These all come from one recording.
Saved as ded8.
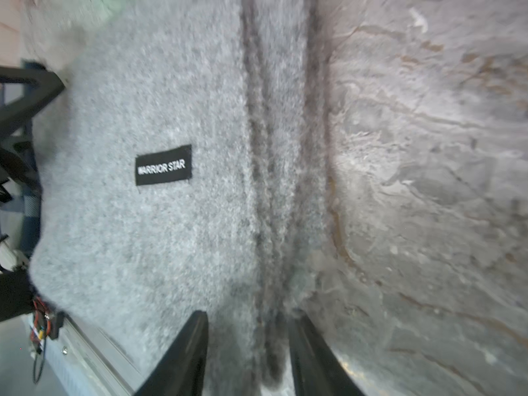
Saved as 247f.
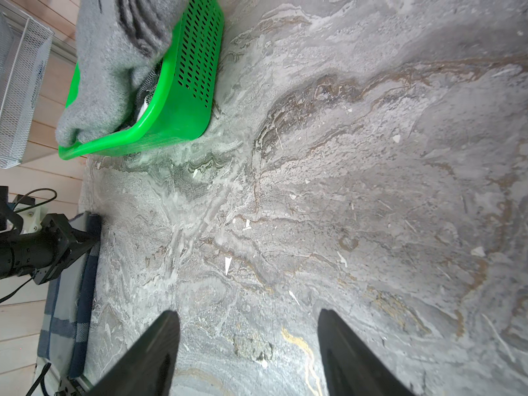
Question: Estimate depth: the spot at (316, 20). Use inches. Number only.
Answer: 9.6

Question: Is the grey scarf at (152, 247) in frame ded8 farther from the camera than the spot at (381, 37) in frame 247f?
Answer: No.

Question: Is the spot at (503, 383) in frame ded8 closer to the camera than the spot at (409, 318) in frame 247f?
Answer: Yes.

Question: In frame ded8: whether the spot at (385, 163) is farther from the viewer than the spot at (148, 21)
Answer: No.

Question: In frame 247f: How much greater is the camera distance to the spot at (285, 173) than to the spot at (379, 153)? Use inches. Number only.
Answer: 1.9

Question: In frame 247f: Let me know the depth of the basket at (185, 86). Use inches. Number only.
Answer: 10.3

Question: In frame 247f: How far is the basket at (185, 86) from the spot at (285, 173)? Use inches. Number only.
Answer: 6.2

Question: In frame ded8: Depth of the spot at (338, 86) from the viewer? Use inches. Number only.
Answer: 4.8

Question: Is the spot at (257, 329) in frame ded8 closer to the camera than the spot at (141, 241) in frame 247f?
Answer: Yes.

